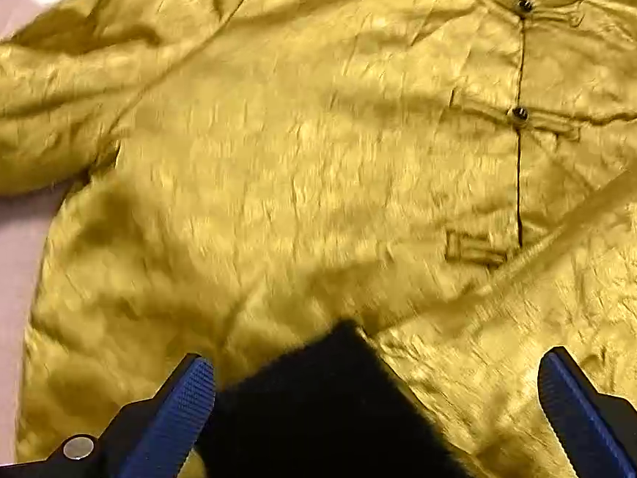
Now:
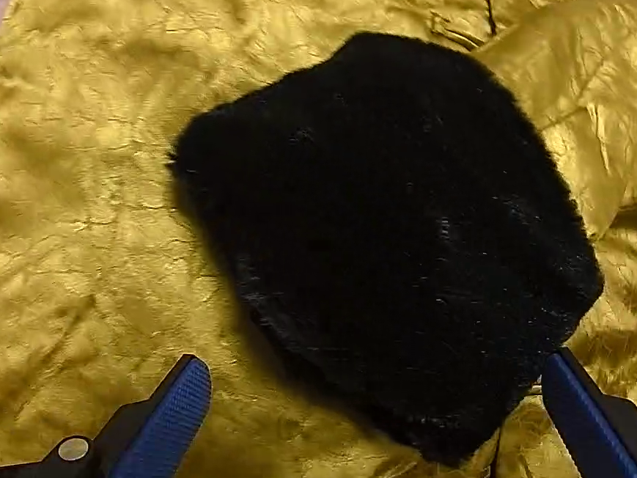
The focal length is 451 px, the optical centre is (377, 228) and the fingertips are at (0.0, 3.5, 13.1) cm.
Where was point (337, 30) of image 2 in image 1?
[343, 277]
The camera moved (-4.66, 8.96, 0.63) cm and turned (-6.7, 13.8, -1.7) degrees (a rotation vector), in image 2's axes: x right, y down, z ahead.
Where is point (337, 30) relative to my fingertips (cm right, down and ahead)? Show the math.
Same point in image 1: (343, 277)
Lens distortion: too large to triangulate
Depth by eye: about 19.7 cm
Right of the camera: about -1.9 cm
Down from the camera: about -9.3 cm
Offset = (right, down, depth) - fingertips = (-1.9, -9.3, 19.7) - (0.0, 3.5, 13.1) = (-1.9, -12.8, 6.6) cm
Would the fingertips close on that exact spot? no
